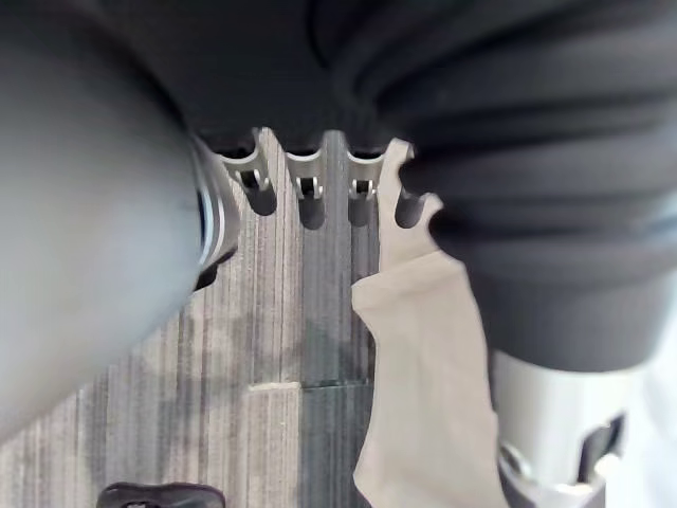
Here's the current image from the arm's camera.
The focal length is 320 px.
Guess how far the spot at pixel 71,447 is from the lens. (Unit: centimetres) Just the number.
46.2

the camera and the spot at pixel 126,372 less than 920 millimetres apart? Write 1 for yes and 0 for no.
1

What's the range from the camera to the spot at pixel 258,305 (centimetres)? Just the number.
57.3

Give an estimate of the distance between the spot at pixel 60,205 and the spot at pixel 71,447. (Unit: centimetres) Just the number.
59.1

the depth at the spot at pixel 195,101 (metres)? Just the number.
0.081

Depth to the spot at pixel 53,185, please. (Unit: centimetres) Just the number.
6.5

